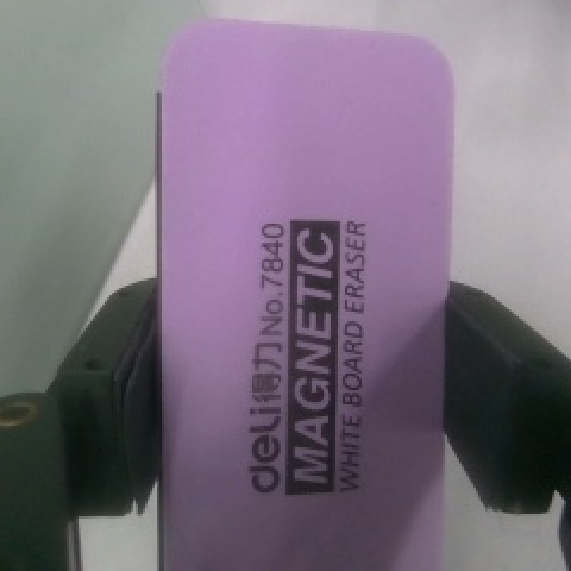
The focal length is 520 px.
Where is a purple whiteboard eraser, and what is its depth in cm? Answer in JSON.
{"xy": [305, 110], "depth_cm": 8.0}
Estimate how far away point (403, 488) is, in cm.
8.5
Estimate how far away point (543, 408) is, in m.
0.068
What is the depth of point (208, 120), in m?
0.079
